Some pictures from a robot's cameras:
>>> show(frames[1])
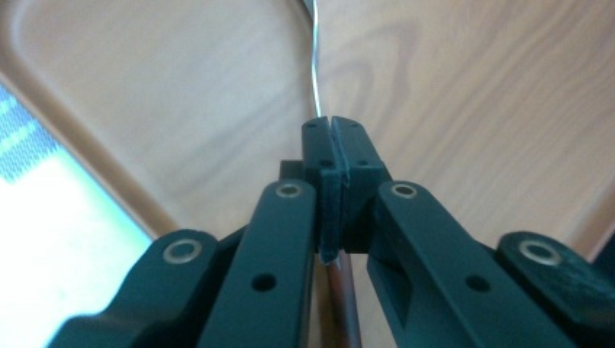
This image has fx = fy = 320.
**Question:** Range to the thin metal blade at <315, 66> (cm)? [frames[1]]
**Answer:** about 14.7 cm

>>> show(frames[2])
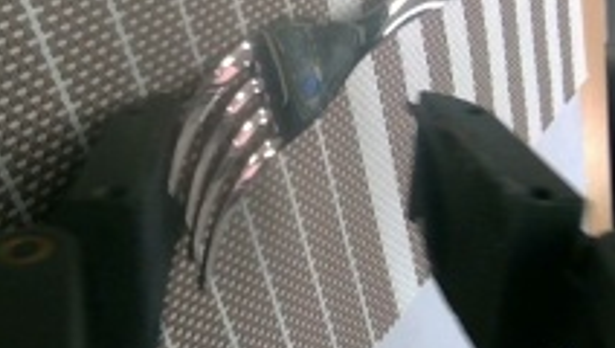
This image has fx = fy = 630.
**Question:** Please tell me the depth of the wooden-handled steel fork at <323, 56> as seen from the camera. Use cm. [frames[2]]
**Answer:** about 12.9 cm

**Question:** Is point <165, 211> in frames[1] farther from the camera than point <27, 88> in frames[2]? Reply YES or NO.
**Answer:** YES

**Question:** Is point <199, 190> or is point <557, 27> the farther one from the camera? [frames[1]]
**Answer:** point <557, 27>

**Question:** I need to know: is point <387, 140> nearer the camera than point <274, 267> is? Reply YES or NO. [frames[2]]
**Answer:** NO

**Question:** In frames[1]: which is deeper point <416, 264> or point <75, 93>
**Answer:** point <75, 93>

